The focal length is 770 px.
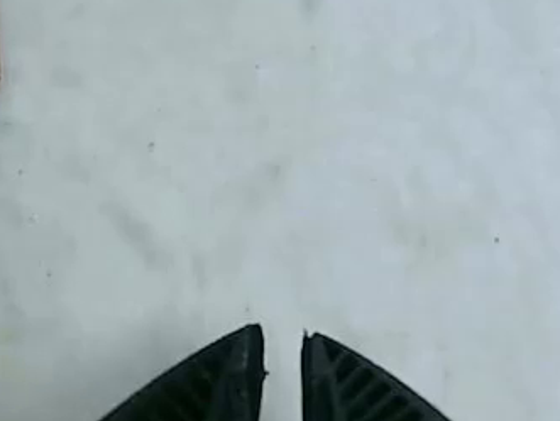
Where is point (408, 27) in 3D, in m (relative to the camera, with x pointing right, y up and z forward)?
(0.031, 0.043, 0.184)

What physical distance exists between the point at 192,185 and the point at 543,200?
7.8 centimetres

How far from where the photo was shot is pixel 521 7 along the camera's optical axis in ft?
0.596

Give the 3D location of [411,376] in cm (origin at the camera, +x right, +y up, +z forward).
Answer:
(2.7, -3.4, 15.7)

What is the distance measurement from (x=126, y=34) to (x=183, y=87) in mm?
21

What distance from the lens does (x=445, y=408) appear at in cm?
15.3

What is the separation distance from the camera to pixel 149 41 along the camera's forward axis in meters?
0.187

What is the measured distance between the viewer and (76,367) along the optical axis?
0.163 meters

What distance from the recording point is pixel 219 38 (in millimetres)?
187

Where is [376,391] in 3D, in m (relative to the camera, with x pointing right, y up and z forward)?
(0.015, -0.028, 0.117)

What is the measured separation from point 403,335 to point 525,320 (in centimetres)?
2.5

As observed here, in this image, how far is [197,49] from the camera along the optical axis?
18.5 centimetres

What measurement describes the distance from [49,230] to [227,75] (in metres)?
0.055

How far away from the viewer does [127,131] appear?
0.180 metres

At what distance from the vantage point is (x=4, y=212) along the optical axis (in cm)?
17.8

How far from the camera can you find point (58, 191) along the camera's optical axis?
17.9cm

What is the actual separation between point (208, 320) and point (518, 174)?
75 mm

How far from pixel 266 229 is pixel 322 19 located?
5.5 centimetres
